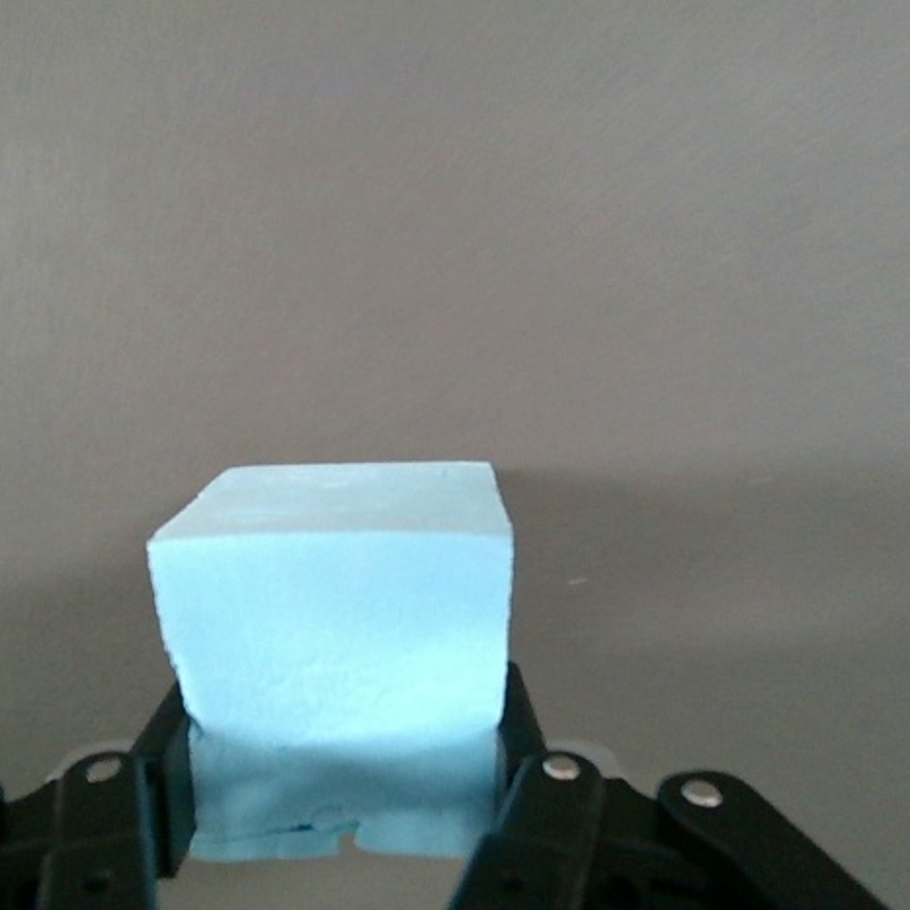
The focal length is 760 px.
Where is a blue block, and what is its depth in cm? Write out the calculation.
Location: (334, 596)
Edges: (174, 663), (506, 657)
Span in pixels = √((506 − 174)² + (663 − 657)²) = 332 px
True span ≈ 5.8 cm
Depth = focal length × true span / span in pixels = 760 × 5.8 / 332 = 13.3 cm
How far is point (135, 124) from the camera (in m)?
0.20
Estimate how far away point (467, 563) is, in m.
0.12
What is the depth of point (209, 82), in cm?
20.4
